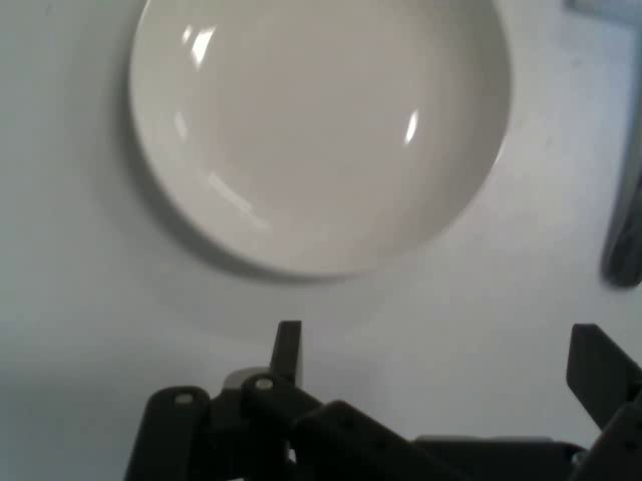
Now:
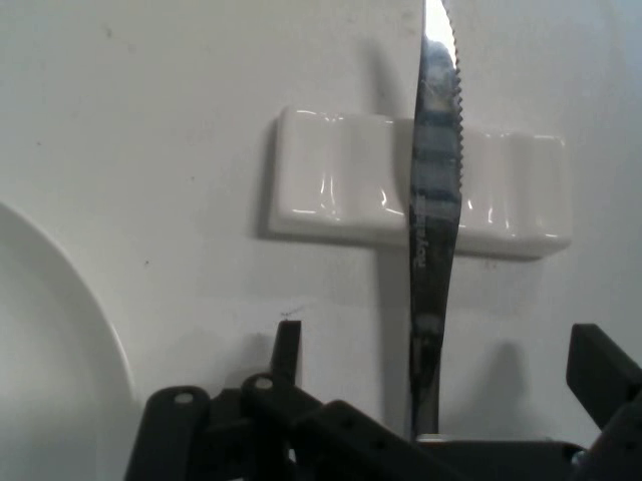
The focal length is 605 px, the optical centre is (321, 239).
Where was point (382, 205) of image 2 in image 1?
out of view
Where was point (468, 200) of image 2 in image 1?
out of view
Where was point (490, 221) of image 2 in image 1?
out of view
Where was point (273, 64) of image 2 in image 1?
out of view
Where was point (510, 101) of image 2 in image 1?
out of view
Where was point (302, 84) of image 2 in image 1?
out of view
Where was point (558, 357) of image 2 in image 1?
out of view
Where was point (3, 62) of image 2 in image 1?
out of view
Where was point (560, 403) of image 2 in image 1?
out of view
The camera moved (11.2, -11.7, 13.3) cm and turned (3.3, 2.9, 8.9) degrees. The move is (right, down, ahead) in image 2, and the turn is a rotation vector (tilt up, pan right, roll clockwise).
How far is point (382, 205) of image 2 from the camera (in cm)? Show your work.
Same point in image 1: out of view, so can't triangulate
Depth: about 20.4 cm
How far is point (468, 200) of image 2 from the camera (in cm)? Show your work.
Same point in image 1: out of view, so can't triangulate
Depth: about 20.9 cm
